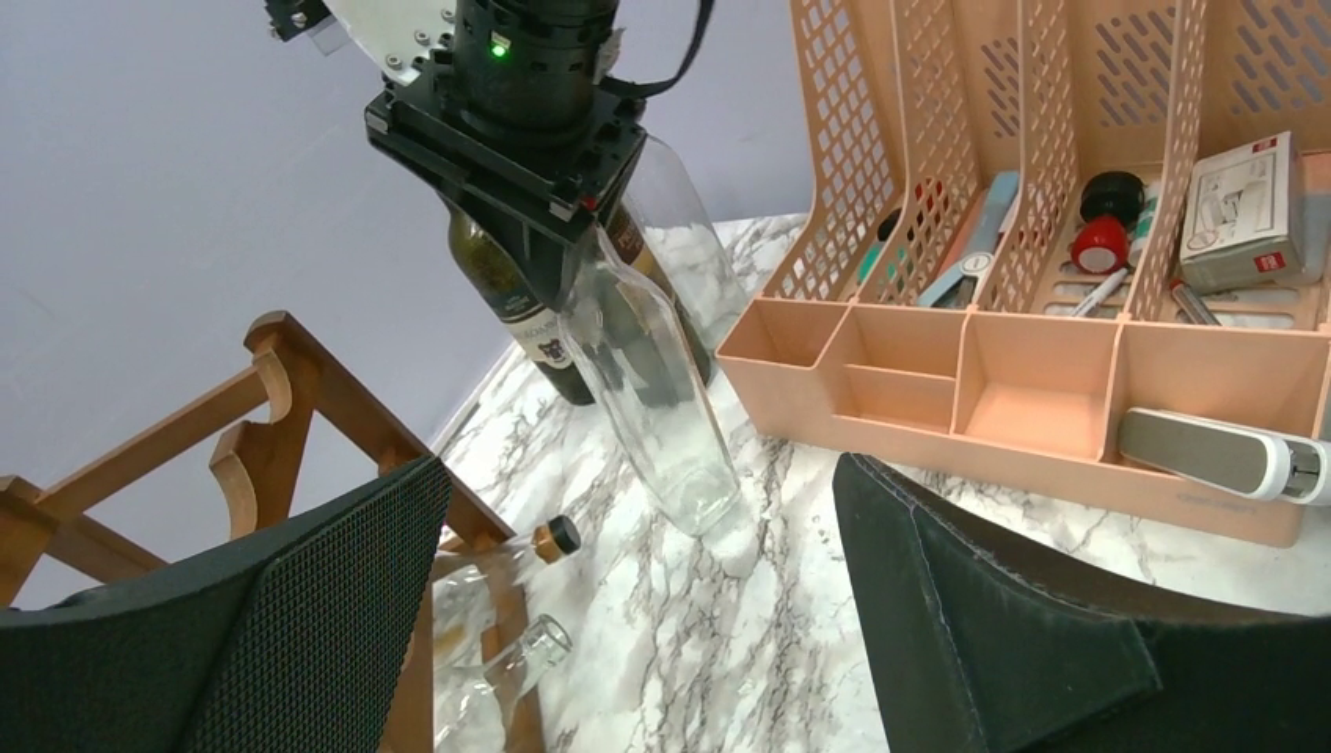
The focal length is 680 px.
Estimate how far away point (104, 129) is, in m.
0.509
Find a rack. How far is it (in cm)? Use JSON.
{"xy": [1060, 90], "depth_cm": 49.6}
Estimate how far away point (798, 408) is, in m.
0.484
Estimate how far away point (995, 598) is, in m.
0.081
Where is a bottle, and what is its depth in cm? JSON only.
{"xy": [482, 259], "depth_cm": 56.8}
